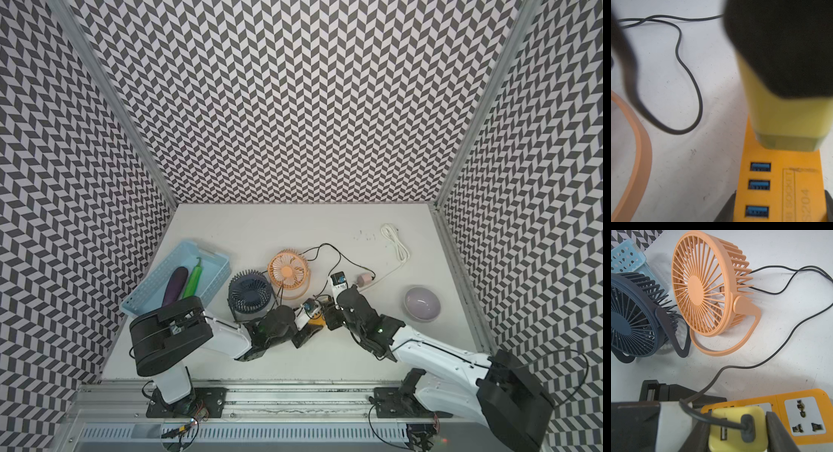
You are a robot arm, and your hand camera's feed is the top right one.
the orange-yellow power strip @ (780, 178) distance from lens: 0.070m
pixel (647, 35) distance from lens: 0.241m
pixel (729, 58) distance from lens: 0.183m
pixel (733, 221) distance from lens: 0.070m
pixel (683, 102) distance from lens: 0.163m
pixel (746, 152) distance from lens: 0.084m
